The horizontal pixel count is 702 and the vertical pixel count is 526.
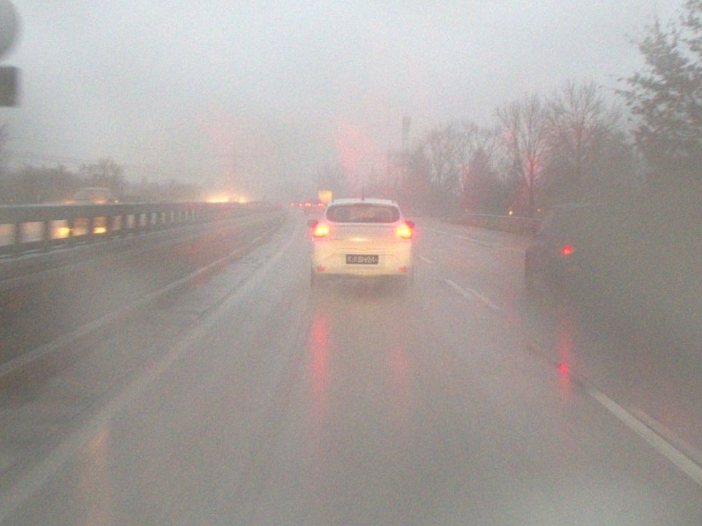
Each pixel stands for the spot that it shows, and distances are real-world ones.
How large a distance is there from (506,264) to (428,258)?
1366 mm

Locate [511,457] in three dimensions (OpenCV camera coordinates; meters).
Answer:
(0.95, 1.09, 6.93)

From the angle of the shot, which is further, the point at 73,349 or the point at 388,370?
the point at 388,370

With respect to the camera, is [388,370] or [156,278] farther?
[156,278]

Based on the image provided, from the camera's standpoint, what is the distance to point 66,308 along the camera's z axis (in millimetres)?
14056

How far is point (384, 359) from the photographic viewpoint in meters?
18.0

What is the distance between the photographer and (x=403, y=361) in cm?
1822

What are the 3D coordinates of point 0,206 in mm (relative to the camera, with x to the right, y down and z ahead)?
(-3648, -567, 12223)

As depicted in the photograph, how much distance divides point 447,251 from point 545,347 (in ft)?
6.75

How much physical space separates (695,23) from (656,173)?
27668 mm

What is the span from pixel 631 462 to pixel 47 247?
9.95m

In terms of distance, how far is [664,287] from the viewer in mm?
17329

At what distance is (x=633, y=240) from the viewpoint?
1740cm

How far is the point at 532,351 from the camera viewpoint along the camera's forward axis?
17.5 meters

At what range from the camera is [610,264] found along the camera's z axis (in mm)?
17269

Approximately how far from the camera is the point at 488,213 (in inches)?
695

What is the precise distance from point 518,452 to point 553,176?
1095cm

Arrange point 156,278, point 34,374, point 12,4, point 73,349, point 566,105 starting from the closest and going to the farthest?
point 34,374 → point 73,349 → point 12,4 → point 566,105 → point 156,278

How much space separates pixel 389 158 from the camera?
18012 millimetres

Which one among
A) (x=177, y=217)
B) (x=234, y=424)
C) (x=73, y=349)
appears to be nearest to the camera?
(x=234, y=424)

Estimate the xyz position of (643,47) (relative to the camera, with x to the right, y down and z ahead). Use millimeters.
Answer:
(10251, -7170, 40150)

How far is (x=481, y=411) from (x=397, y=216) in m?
9.89

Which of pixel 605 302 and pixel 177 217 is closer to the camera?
pixel 605 302
